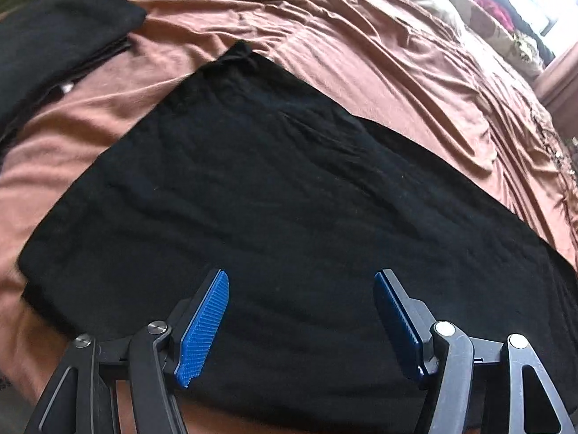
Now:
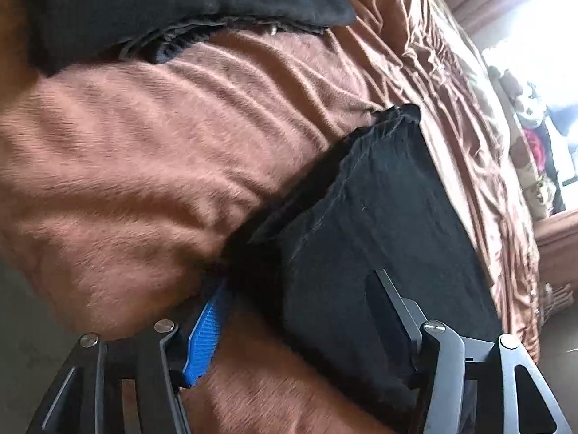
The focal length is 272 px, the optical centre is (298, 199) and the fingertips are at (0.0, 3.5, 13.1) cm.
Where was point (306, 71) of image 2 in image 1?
[94, 102]
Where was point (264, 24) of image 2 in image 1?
[51, 93]
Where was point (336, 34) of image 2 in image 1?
[145, 33]
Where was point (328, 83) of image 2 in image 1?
[121, 96]
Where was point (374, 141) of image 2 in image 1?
[163, 116]
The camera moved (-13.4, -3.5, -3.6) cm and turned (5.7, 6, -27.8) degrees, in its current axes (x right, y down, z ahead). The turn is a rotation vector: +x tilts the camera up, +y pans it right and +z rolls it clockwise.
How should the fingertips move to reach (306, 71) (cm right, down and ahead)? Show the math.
Same point in image 1: (94, 102)
Lens distortion: too large to triangulate
Depth by eye ≈ 19.3 cm
Right of the camera ≈ 0.7 cm
Down from the camera ≈ -9.8 cm
Offset = (right, down, depth) - fingertips = (0.7, -9.8, 19.3) - (0.0, 3.5, 13.1) = (0.7, -13.3, 6.2) cm
Would closing now pinch that exact spot? no
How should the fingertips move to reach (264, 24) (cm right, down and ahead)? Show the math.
Same point in image 1: (51, 93)
Lens distortion: too large to triangulate
Depth by eye ≈ 18.3 cm
Right of the camera ≈ -2.7 cm
Down from the camera ≈ -13.9 cm
Offset = (right, down, depth) - fingertips = (-2.7, -13.9, 18.3) - (0.0, 3.5, 13.1) = (-2.7, -17.4, 5.2) cm
Would closing now pinch that exact spot? no
